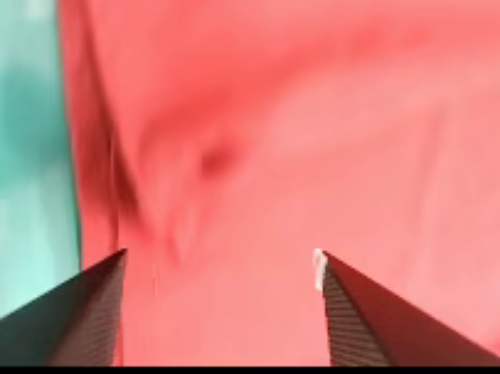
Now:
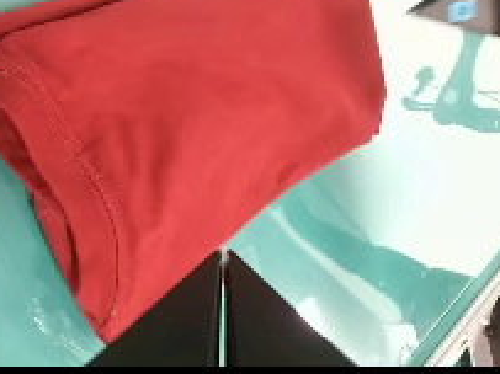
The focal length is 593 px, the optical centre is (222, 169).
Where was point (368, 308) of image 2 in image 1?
out of view
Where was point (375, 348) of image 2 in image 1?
out of view
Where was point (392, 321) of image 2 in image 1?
out of view
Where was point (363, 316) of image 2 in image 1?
out of view
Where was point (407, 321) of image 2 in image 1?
out of view
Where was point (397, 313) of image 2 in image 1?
out of view
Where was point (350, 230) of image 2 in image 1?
out of view
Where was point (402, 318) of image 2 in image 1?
out of view
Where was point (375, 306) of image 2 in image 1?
out of view
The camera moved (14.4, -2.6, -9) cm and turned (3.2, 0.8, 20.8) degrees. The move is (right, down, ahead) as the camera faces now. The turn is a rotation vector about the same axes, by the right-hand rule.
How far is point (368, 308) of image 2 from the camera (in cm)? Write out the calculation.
Same point in image 1: out of view, so can't triangulate
Depth by eye: about 57.7 cm
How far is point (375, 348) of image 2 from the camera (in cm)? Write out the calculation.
Same point in image 1: out of view, so can't triangulate
Depth by eye: about 59.0 cm
